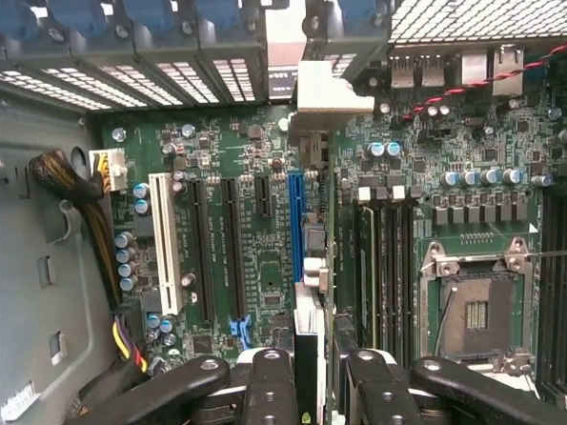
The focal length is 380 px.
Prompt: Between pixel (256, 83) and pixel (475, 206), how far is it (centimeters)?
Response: about 15.7cm

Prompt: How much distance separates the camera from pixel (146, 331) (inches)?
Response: about 9.5in

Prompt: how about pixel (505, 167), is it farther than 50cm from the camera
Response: no

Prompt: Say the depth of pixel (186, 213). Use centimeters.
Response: about 23.6cm

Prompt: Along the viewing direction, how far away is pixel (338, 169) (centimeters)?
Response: about 23.5cm

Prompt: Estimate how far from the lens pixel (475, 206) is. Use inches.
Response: about 9.3in

